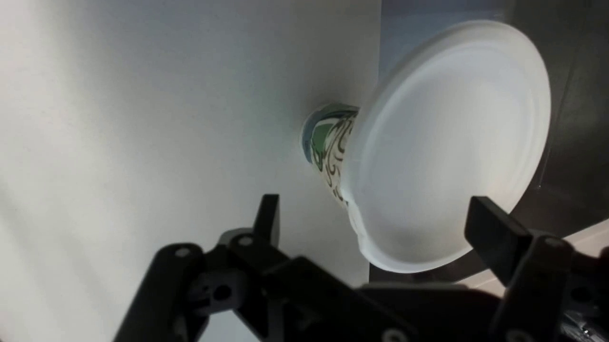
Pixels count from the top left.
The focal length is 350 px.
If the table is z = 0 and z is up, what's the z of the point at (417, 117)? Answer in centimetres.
The point at (417, 117) is 13 centimetres above the table.
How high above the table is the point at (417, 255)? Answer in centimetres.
Relative to the table, the height of the point at (417, 255) is 13 centimetres.
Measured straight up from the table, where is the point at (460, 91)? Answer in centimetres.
Measured up from the table, the point at (460, 91) is at 13 centimetres.
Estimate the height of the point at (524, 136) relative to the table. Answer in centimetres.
The point at (524, 136) is 13 centimetres above the table.
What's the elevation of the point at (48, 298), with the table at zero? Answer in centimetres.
Relative to the table, the height of the point at (48, 298) is 0 centimetres.
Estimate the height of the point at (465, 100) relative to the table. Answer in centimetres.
Measured up from the table, the point at (465, 100) is at 13 centimetres.
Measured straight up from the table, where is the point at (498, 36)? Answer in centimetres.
The point at (498, 36) is 14 centimetres above the table.
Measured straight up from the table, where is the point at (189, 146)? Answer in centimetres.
The point at (189, 146) is 0 centimetres above the table.
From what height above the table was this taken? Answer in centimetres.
The lens's height over the table is 26 centimetres.
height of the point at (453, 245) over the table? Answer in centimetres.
Relative to the table, the height of the point at (453, 245) is 13 centimetres.
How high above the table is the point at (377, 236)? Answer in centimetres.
Measured up from the table, the point at (377, 236) is at 13 centimetres.
